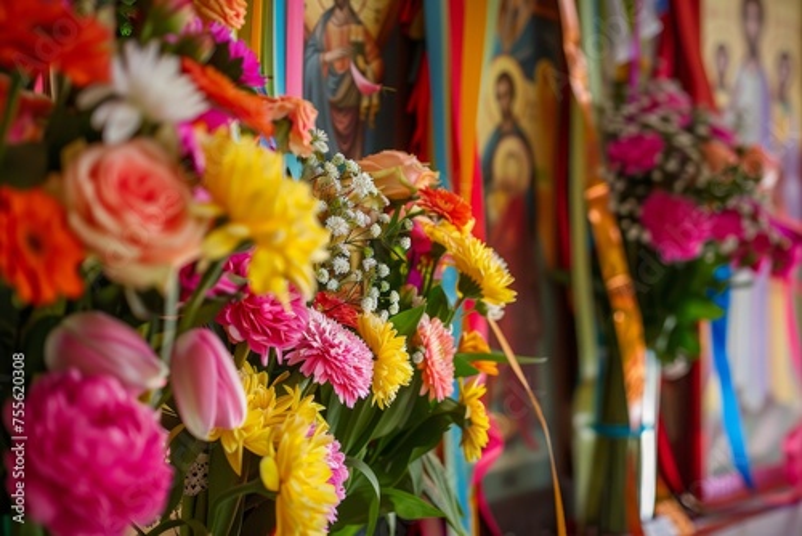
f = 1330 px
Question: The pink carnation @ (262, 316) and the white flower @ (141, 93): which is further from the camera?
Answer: The pink carnation, by depth.

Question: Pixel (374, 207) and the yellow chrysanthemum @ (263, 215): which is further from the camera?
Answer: Pixel (374, 207), by depth.

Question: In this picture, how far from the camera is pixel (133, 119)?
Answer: The depth is 63.2 cm.

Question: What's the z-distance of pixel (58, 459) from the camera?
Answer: It's 63.1 cm away.

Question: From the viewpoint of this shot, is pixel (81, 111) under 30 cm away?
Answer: no

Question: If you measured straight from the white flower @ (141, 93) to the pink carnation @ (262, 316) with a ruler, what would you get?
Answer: 21.1 cm or so.

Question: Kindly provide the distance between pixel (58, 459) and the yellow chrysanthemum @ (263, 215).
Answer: Around 15.1 cm.

